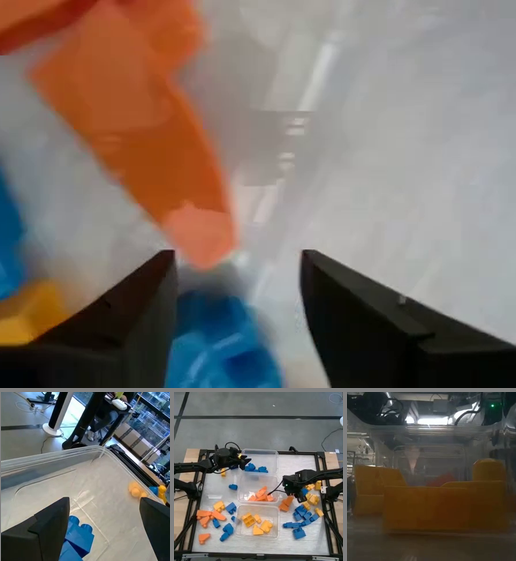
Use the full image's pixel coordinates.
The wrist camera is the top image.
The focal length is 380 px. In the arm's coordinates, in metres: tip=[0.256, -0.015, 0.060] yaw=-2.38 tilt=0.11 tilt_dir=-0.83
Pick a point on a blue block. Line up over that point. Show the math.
Blue block: at (220, 358)
Where the gripper would land: (229, 231)
Offset right in the image ≈ -0.002 m
Offset up in the image ≈ -0.063 m
Image right, in the arm's axes = (cos(yaw), sin(yaw)) = (cos(-2.38), sin(-2.38)) = (-0.724, -0.690)
Image up, in the arm's axes = (-sin(yaw), cos(yaw)) = (0.690, -0.724)
Move = offset right × image right + offset up × image up = -0.002 × (-0.724, -0.690) + (-0.063) × (0.690, -0.724) = (-0.042, 0.047) m
Target = tip + move = (0.256, -0.015) + (-0.042, 0.047) = (0.214, 0.032) m
Length of the move = √((-0.042)² + 0.047²) = 0.063 m
Lined up before moving (within 0.02 m)? 0.063 ≥ 0.02, so no
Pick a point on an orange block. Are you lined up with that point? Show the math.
Orange block: at (146, 127)
Where the gripper would land: (229, 231)
Offset right in the image ≈ -0.031 m
Offset up in the image ≈ 0.039 m
Image right, in the arm's axes = (cos(yaw), sin(yaw)) = (cos(-2.38), sin(-2.38)) = (-0.724, -0.690)
Image up, in the arm's axes = (-sin(yaw), cos(yaw)) = (0.690, -0.724)
Move = offset right × image right + offset up × image up = -0.031 × (-0.724, -0.690) + 0.039 × (0.690, -0.724) = (0.049, -0.007) m
Target = tip + move = (0.256, -0.015) + (0.049, -0.007) = (0.305, -0.022) m
Length of the move = √(0.049² + (-0.007)²) = 0.049 m
Lined up (within 0.02 m)? 0.049 ≥ 0.02, so no
